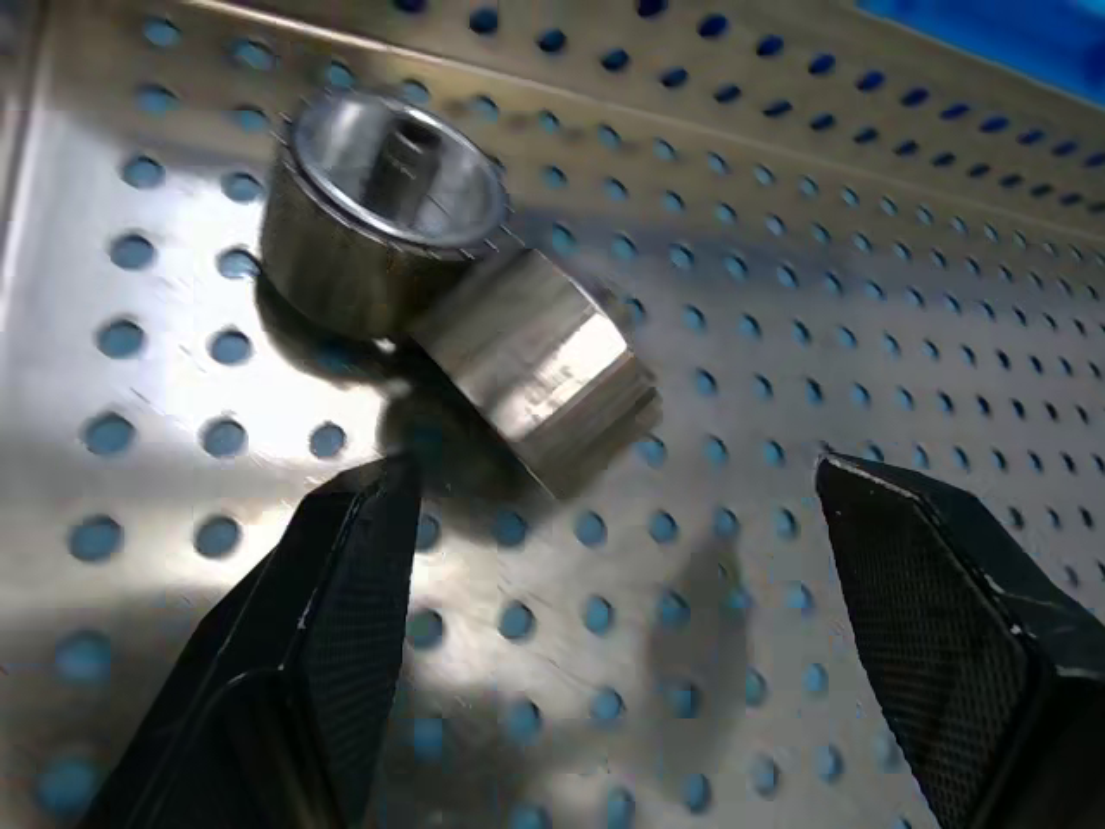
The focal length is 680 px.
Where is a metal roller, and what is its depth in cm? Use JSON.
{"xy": [392, 225], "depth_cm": 9.5}
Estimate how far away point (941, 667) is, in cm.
7.1
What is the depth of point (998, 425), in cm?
17.6
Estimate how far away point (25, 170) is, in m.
0.10
